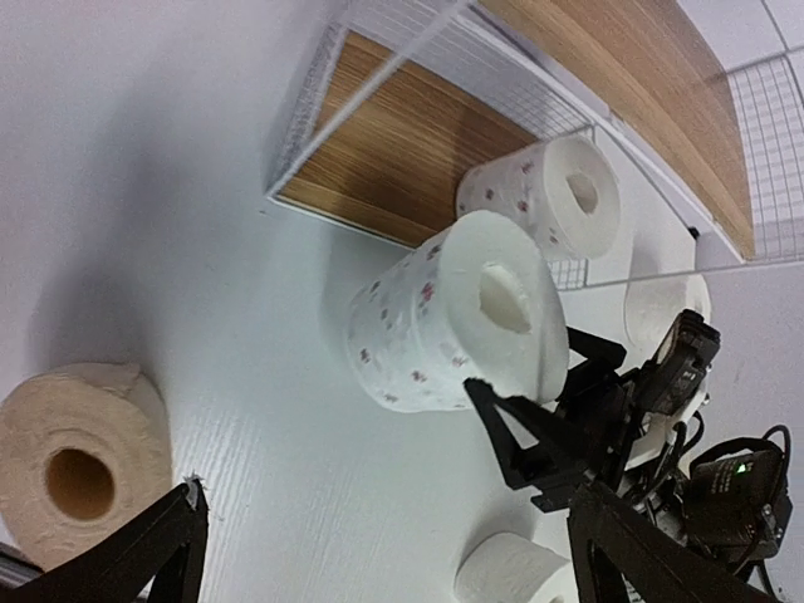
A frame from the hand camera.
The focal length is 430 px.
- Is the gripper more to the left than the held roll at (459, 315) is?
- Yes.
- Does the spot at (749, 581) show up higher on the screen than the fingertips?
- No.
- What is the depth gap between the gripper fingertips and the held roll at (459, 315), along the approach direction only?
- 4.9 in in the pointing direction.
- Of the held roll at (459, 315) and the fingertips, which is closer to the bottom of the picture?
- The fingertips are closer to the bottom edge than the held roll at (459, 315).
